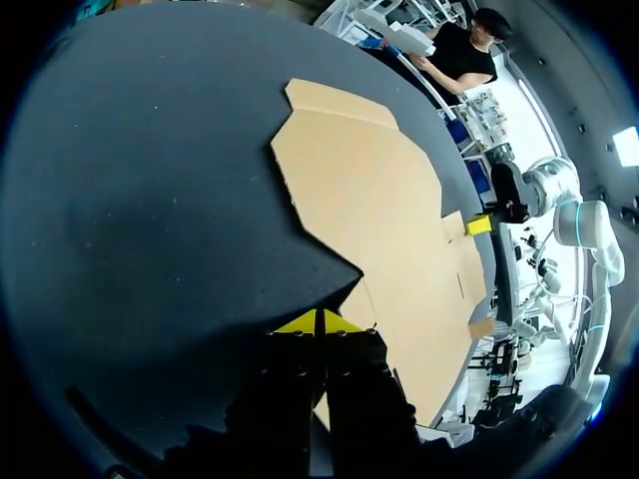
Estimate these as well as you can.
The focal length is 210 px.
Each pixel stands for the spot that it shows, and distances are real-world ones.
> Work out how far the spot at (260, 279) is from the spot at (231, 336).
3.2 cm
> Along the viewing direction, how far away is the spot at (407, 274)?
17.3 cm
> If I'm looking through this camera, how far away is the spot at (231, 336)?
8.3 cm
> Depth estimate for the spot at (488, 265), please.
43.7 cm
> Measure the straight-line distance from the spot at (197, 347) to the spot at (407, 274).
16.7 cm
